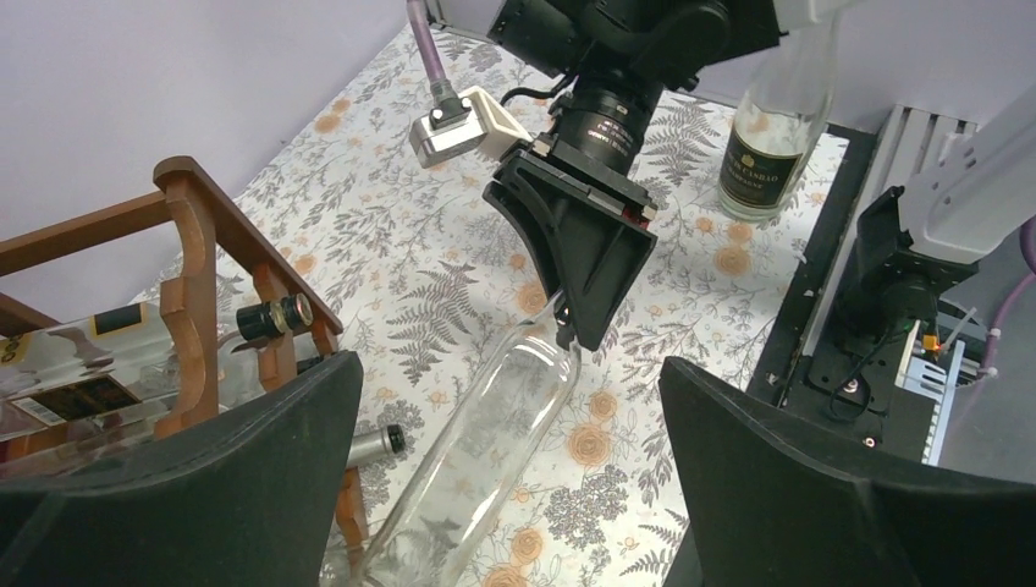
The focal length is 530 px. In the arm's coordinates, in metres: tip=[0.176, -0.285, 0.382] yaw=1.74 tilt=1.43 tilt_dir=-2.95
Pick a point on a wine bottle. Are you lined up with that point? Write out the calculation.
Wine bottle: at (95, 366)
Spot straight below the gripper: (568, 541)
Error right in the image ~ -0.356 m
Error up in the image ~ 0.104 m
Image right, in the arm's axes = (cos(yaw), sin(yaw)) = (cos(1.74), sin(1.74)) = (-0.168, 0.986)
Image up, in the arm's axes = (-sin(yaw), cos(yaw)) = (-0.986, -0.168)
Move = error right * image right + error up * image up = -0.356 * (-0.168, 0.986) + 0.104 * (-0.986, -0.168) = (-0.043, -0.368) m
Goal = tip + move = (0.176, -0.285) + (-0.043, -0.368) = (0.133, -0.653) m
Length of the move = sqrt((-0.043)**2 + (-0.368)**2) = 0.371 m
Lined up (within 0.02 m)? 0.371 >= 0.02, so no
